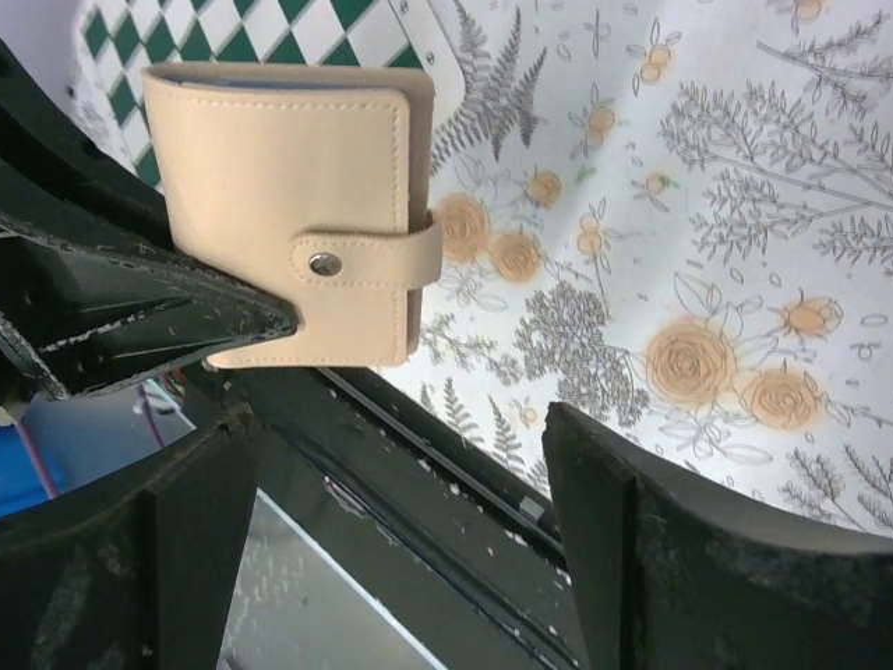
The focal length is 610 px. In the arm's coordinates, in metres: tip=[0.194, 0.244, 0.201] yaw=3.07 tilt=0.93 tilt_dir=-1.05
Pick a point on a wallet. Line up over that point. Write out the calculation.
Wallet: pixel (289, 143)
Spot straight below the gripper: (639, 330)
Offset right in the picture: about -0.036 m
Offset up in the picture: about 0.069 m
Picture right, in the arm's axes = (cos(yaw), sin(yaw)) = (cos(3.07), sin(3.07)) = (-0.997, 0.072)
Picture up, in the arm's axes = (-sin(yaw), cos(yaw)) = (-0.072, -0.997)
Move = offset right * picture right + offset up * picture up = -0.036 * (-0.997, 0.072) + 0.069 * (-0.072, -0.997) = (0.031, -0.071) m
Goal = tip + move = (0.194, 0.244) + (0.031, -0.071) = (0.225, 0.173) m
Distance to move = sqrt(0.031^2 + (-0.071)^2) = 0.077 m
Lined up before the move (within 0.02 m)? 0.077 >= 0.02, so no
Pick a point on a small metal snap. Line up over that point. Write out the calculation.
Small metal snap: pixel (323, 264)
Spot straight below the gripper: (639, 330)
Offset right in the picture: about -0.045 m
Offset up in the picture: about 0.036 m
Picture right, in the arm's axes = (cos(yaw), sin(yaw)) = (cos(3.07), sin(3.07)) = (-0.997, 0.072)
Picture up, in the arm's axes = (-sin(yaw), cos(yaw)) = (-0.072, -0.997)
Move = offset right * picture right + offset up * picture up = -0.045 * (-0.997, 0.072) + 0.036 * (-0.072, -0.997) = (0.042, -0.039) m
Goal = tip + move = (0.194, 0.244) + (0.042, -0.039) = (0.236, 0.205) m
Distance to move = sqrt(0.042^2 + (-0.039)^2) = 0.057 m
Lined up before the move (within 0.02 m)? 0.057 >= 0.02, so no
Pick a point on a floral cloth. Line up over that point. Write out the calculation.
Floral cloth: pixel (713, 157)
Spot straight below the gripper: (639, 330)
Offset right in the picture: about 0.030 m
Offset up in the picture: about 0.082 m
Picture right, in the arm's axes = (cos(yaw), sin(yaw)) = (cos(3.07), sin(3.07)) = (-0.997, 0.072)
Picture up, in the arm's axes = (-sin(yaw), cos(yaw)) = (-0.072, -0.997)
Move = offset right * picture right + offset up * picture up = 0.030 * (-0.997, 0.072) + 0.082 * (-0.072, -0.997) = (-0.036, -0.080) m
Goal = tip + move = (0.194, 0.244) + (-0.036, -0.080) = (0.158, 0.164) m
Distance to move = sqrt((-0.036)^2 + (-0.080)^2) = 0.088 m
Lined up before the move (within 0.02 m)? 0.088 >= 0.02, so no
